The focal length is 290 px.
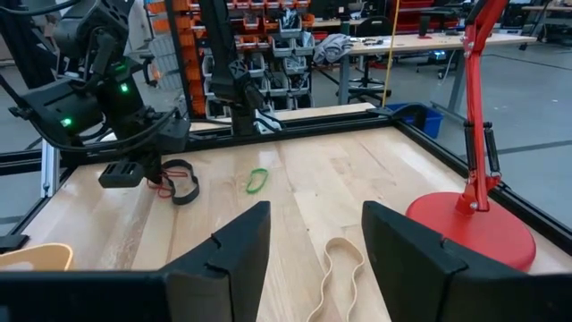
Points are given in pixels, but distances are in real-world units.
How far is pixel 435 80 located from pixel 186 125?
4.068 meters

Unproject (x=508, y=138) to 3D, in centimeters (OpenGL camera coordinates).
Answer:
(186.1, 20.5, -240.3)

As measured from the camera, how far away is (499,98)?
3251 millimetres

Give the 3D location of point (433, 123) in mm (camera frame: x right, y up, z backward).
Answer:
(1196, 318, -2364)

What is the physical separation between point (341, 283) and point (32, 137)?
3.348 meters

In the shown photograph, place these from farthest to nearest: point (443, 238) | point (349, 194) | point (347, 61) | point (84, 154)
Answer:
point (347, 61)
point (84, 154)
point (349, 194)
point (443, 238)

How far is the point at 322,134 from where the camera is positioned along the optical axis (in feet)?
2.221

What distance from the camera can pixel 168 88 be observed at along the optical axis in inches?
100.96

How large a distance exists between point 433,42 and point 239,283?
2.797 m

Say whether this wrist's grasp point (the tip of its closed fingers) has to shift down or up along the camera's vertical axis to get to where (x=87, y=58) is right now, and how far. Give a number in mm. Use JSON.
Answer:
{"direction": "up", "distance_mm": 143}

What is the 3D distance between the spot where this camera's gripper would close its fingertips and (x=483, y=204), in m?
0.314

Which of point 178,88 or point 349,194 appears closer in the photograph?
point 349,194

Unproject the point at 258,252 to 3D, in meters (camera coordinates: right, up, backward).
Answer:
(-0.008, -0.026, -0.083)

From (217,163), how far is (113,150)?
0.756ft

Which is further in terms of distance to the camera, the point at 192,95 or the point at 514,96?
the point at 514,96

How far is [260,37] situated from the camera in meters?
2.081

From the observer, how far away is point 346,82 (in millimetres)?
2594

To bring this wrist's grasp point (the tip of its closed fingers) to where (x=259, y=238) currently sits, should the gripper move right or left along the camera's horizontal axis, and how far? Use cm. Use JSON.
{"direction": "left", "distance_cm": 1.9}

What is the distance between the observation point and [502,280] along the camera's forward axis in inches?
1.79

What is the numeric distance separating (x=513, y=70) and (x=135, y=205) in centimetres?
546.2

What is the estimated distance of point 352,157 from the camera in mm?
578

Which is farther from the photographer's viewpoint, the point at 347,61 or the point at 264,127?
the point at 347,61

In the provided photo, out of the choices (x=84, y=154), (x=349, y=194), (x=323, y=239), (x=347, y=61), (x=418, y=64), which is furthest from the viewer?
(x=418, y=64)

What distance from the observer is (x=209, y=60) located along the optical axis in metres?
2.151

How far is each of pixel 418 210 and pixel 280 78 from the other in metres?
1.965

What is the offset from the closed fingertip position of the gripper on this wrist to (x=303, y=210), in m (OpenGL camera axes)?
(0.014, -0.055, -0.335)

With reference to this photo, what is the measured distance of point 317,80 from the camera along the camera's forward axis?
3943 mm
